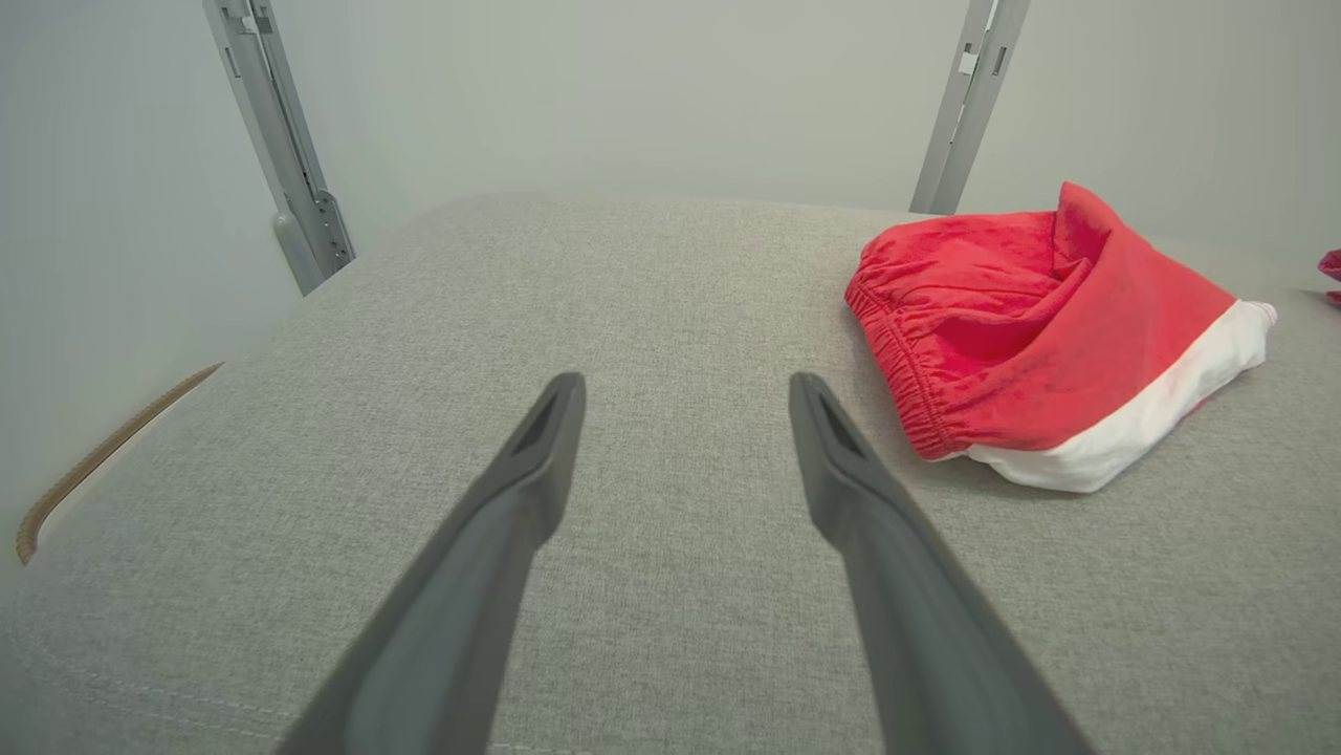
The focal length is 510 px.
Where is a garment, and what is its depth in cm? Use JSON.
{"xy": [1054, 339], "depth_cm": 21.3}
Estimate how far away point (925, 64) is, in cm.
68.9
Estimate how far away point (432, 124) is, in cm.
78.4
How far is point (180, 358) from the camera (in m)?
0.571
